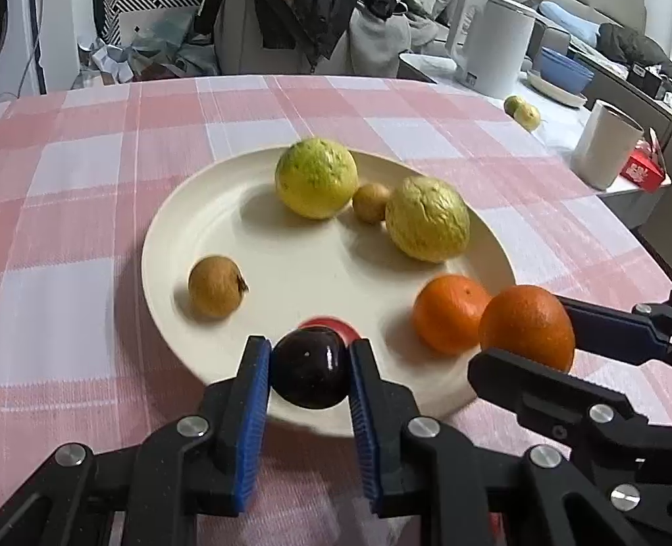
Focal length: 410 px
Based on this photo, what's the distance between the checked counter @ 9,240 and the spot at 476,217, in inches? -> roughly 11.7 inches
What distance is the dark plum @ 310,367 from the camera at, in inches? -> roughly 4.5 inches
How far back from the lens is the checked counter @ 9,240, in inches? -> roughly 7.6 inches
